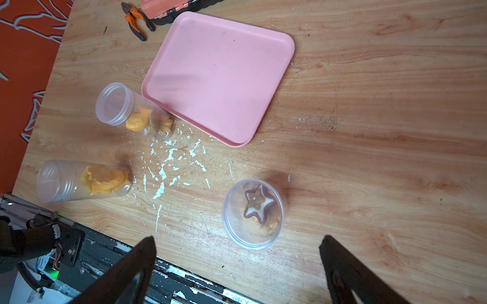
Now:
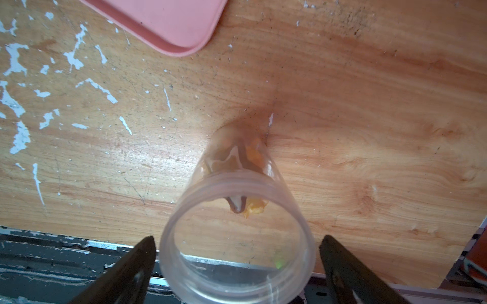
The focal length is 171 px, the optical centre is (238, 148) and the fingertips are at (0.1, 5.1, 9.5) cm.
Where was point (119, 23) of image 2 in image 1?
[213, 136]
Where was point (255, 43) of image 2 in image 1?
[275, 138]
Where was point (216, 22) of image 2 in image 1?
[255, 131]
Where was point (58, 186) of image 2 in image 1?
[166, 220]
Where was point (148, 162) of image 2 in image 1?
[215, 206]
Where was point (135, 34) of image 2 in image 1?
[219, 140]
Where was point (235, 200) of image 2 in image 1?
[259, 213]
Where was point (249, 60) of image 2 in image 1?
[273, 146]
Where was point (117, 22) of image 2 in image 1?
[212, 136]
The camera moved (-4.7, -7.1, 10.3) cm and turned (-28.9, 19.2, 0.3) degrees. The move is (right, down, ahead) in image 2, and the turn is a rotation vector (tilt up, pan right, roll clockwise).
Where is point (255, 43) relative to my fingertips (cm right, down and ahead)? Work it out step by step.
Same point in image 1: (275, 138)
Lens distortion: small
Corrected for the turn = (275, 138) rotated by (28.9, -19.2, -0.3) degrees = (217, 40)
Shift in x = 217 - 255 = -38 px
Pixels from centre = 217 - 238 = -21 px
Depth = (focal length * move right - pixels from centre * move ahead) / shift = (171 * (-4.7) - (-21) * 10.3) / (-38) = (-803.7 - (-216.3)) / (-38) = -587.4 / (-38) = 15.5 cm
Right of the camera ≈ 1.5 cm
Down from the camera ≈ -8.9 cm
From the fingertips = (right, down, depth) - fingertips = (1.5, -8.9, 15.5) - (0.1, 5.1, 9.5) = (1.4, -14.0, 6.0) cm
Between the fingers? no
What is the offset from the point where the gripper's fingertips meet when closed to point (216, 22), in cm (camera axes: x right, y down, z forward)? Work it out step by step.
Same point in image 1: (255, 131)
Lens distortion: small
Corrected for the turn = (255, 131) rotated by (28.9, -19.2, -0.3) degrees = (192, 27)
Shift in x = 192 - 216 = -24 px
Pixels from centre = 192 - 238 = -46 px
Depth = (focal length * move right - pixels from centre * move ahead) / shift = (171 * (-4.7) - (-46) * 10.3) / (-24) = (-803.7 - (-473.8)) / (-24) = -329.9 / (-24) = 13.7 cm
Right of the camera ≈ -1.8 cm
Down from the camera ≈ -9.4 cm
From the fingertips = (right, down, depth) - fingertips = (-1.8, -9.4, 13.7) - (0.1, 5.1, 9.5) = (-1.9, -14.5, 4.2) cm
Between the fingers? no
